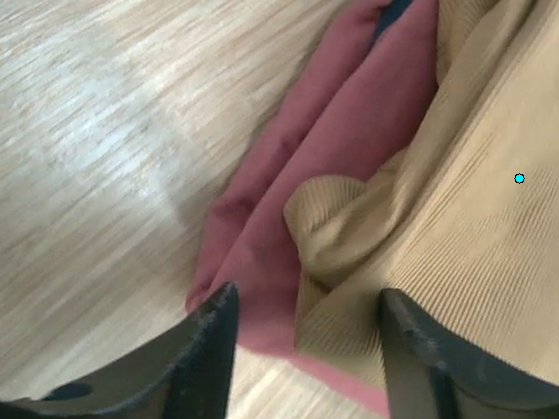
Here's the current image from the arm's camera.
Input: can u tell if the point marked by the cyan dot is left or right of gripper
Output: Right
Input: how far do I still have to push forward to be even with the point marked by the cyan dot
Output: 3.5 centimeters
